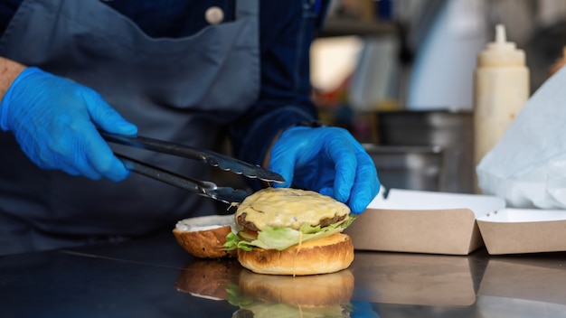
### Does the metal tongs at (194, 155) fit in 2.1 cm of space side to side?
No

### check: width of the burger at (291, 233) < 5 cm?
No

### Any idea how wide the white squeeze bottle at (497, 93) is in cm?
6.3 cm

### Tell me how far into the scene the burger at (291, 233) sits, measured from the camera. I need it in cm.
94.9 cm

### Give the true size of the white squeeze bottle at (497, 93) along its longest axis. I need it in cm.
19.4 cm

